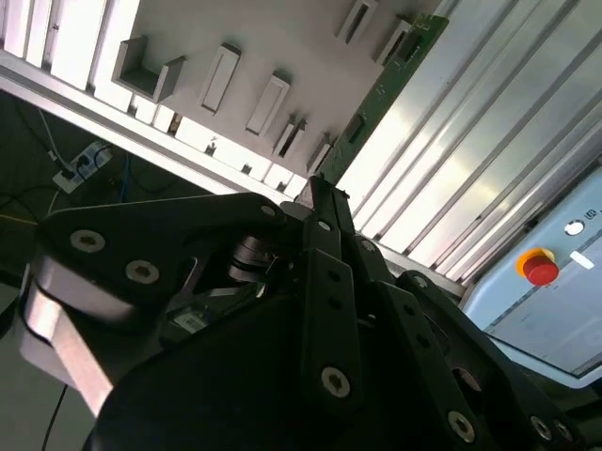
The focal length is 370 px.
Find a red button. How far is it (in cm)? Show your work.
Pixel: (542, 272)
Opposite edges: (529, 259), (552, 282)
Span in pixels = √((552 - 529)² + (282 - 259)²) = 33 px
Physical span ≈ 3.0 cm
Depth = focal length × physical span / span in pixels = 370 × 3.0 / 33 = 33.6 cm
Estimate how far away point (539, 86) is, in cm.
32.2
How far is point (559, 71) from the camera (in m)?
0.315
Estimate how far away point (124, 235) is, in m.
0.080
